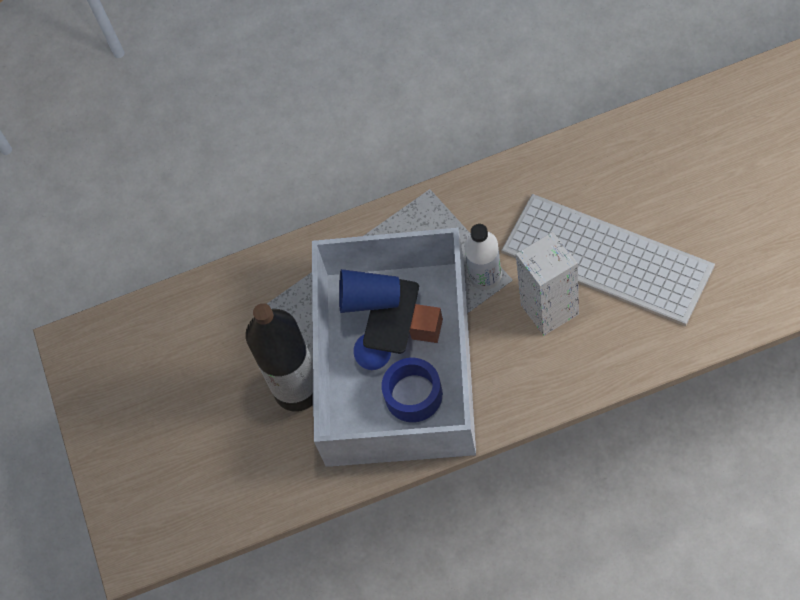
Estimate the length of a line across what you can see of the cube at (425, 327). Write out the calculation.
Actual size ≈ 6.0 cm
Opposite edges: (424, 340), (429, 306)
Size in the image = √((429 − 424)² + (340 − 306)²) = 34 px
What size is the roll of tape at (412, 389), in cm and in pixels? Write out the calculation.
Actual size ≈ 11.3 cm
Opposite edges: (402, 359), (422, 420)
Size in the image = √((422 − 402)² + (420 − 359)²) = 64 px
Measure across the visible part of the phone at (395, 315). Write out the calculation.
Actual size ≈ 7.4 cm
Opposite edges: (370, 310), (411, 319)
Size in the image = √((411 − 370)² + (319 − 310)²) = 42 px
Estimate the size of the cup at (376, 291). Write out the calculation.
Actual size ≈ 10.5 cm
Opposite edges: (339, 291), (399, 291)
Size in the image = 399 − 339 = 60 px
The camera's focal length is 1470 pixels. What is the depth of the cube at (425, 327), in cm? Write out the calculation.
Depth = focal length × actual size ÷ size in the image = 1470 × 6.0 ÷ 34 = 259.4 cm
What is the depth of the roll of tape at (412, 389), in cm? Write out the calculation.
Depth = focal length × actual size ÷ size in the image = 1470 × 11.3 ÷ 64 = 259.5 cm
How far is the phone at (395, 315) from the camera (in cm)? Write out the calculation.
Depth = focal length × actual size ÷ size in the image = 1470 × 7.4 ÷ 42 = 259.0 cm
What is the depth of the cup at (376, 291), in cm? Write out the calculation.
Depth = focal length × actual size ÷ size in the image = 1470 × 10.5 ÷ 60 = 257.2 cm
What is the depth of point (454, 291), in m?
2.651
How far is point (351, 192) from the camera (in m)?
3.499
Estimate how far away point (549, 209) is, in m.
2.690
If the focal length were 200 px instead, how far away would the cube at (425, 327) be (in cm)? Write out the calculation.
Depth = focal length × actual size ÷ size in the image = 200 × 6.0 ÷ 34 = 35.3 cm
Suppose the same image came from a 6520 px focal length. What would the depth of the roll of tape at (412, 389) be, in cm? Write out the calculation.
Depth = focal length × actual size ÷ size in the image = 6520 × 11.3 ÷ 64 = 1151.2 cm
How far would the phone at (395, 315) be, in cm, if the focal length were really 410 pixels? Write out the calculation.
Depth = focal length × actual size ÷ size in the image = 410 × 7.4 ÷ 42 = 72.2 cm
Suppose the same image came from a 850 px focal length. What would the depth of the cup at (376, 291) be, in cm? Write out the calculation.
Depth = focal length × actual size ÷ size in the image = 850 × 10.5 ÷ 60 = 148.8 cm
